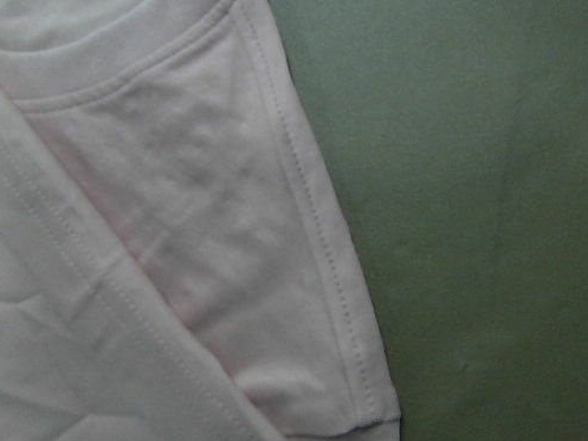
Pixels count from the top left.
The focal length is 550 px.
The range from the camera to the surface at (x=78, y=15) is 17.6cm.
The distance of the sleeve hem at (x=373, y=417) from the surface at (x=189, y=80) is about 11.3cm.
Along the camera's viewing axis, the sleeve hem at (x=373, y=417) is 15.4cm out.
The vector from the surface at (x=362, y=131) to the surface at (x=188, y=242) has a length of 6.2cm.
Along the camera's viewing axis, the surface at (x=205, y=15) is 16.8cm out.
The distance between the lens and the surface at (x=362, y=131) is 15.7cm.
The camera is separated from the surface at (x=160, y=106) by 16.9cm.
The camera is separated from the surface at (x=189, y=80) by 16.8cm.
